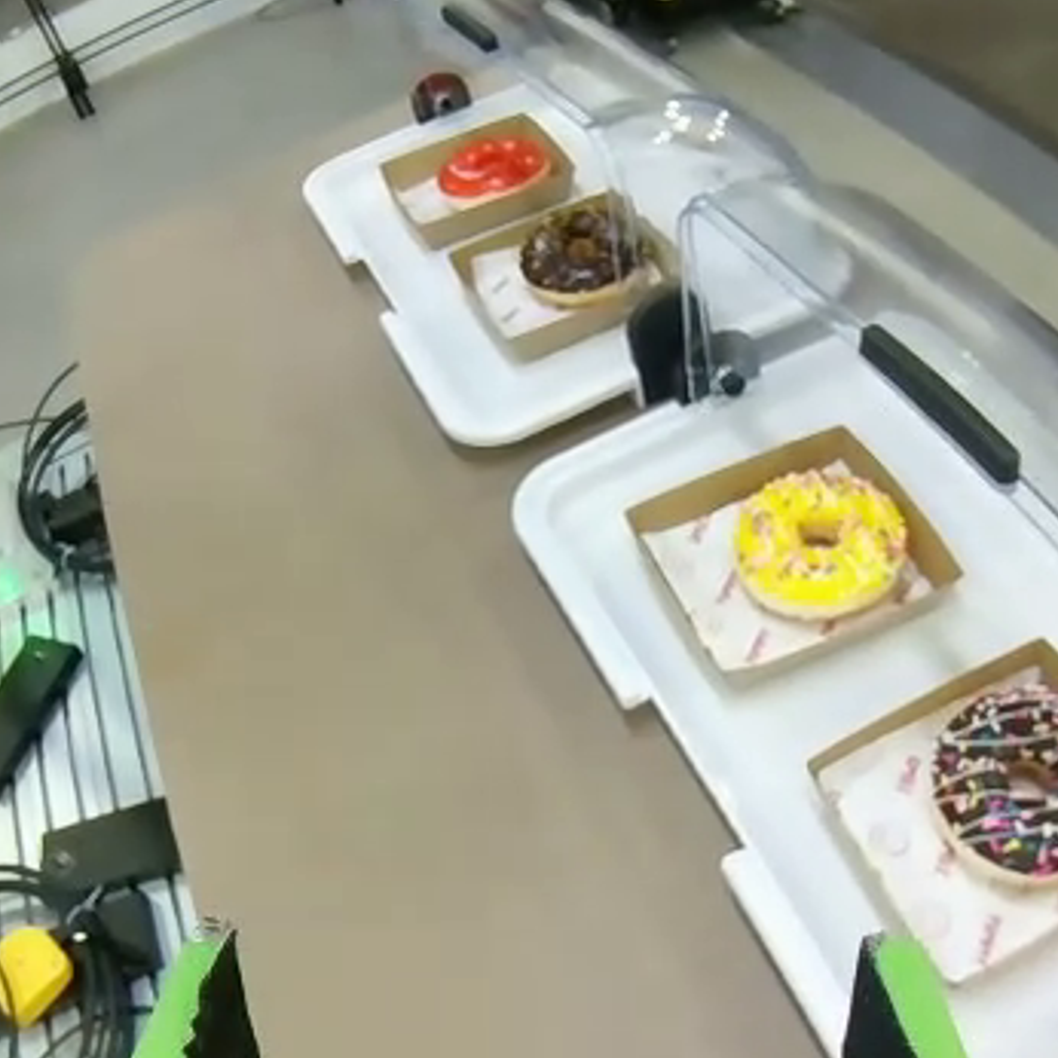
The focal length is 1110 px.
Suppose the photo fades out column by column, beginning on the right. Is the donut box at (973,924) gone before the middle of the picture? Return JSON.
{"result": "yes"}
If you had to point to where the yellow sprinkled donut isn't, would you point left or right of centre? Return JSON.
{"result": "left"}
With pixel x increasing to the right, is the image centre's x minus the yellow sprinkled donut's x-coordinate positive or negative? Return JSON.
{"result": "negative"}
